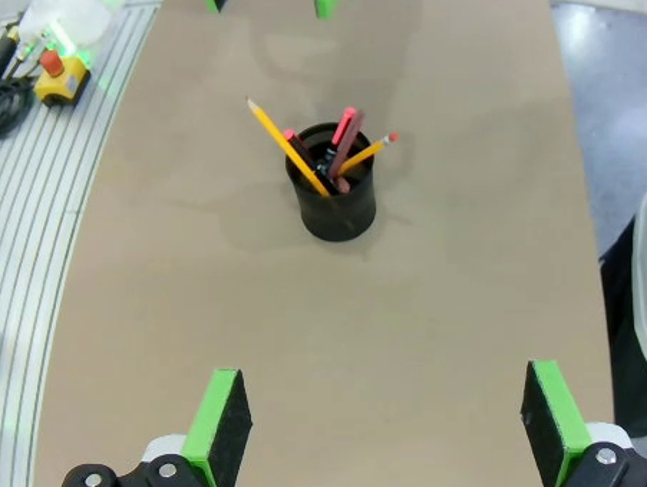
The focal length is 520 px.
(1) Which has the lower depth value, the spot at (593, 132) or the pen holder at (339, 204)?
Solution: the pen holder at (339, 204)
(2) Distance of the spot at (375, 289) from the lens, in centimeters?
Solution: 52.5 cm
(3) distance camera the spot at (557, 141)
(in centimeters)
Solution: 57.4 cm
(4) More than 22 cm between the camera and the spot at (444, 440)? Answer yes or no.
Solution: yes
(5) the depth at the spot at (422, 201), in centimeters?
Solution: 55.9 cm
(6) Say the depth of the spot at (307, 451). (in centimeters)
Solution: 46.5 cm
